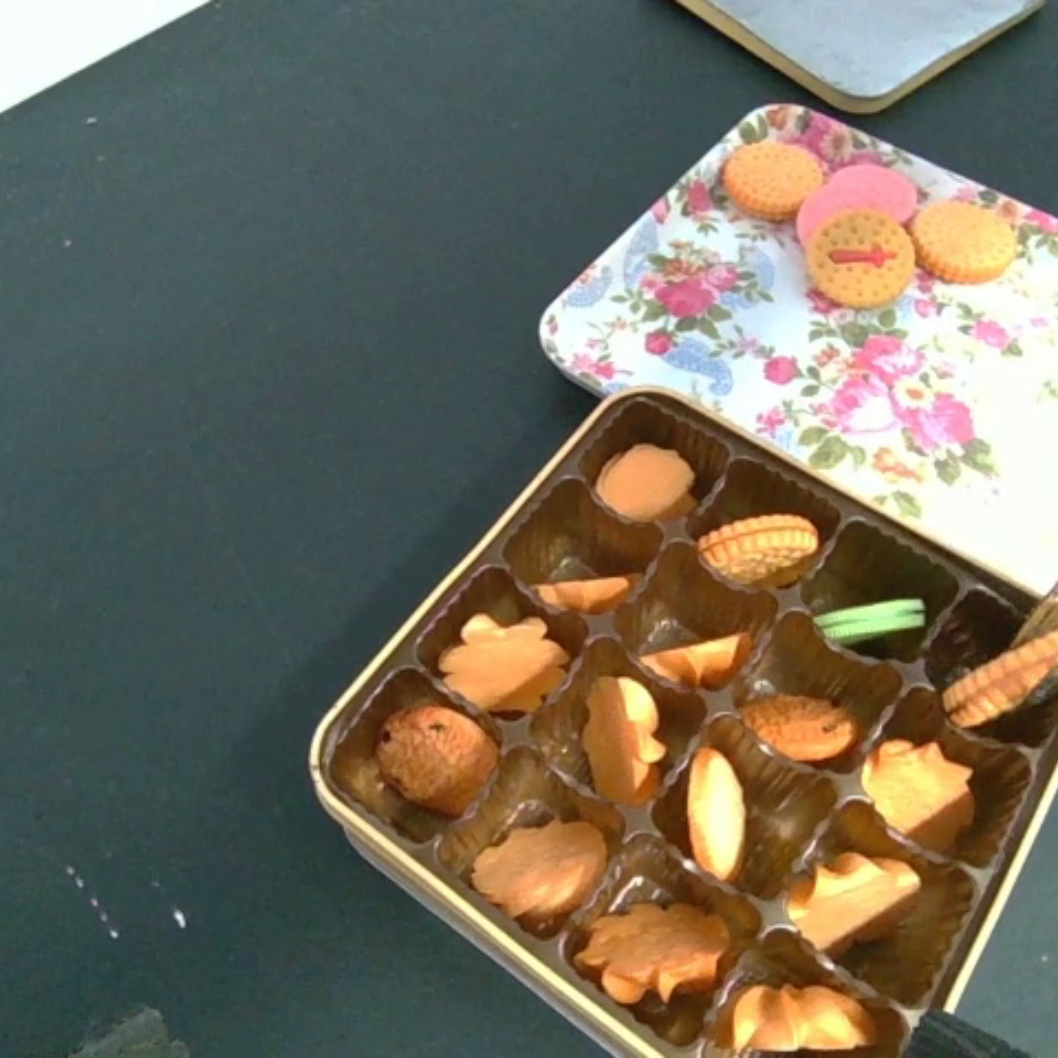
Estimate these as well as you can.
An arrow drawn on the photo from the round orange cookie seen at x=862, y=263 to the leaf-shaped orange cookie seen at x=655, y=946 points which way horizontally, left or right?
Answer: left
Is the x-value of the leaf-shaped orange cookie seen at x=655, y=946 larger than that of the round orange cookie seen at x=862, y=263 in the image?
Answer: no
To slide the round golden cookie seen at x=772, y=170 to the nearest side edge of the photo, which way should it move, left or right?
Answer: right
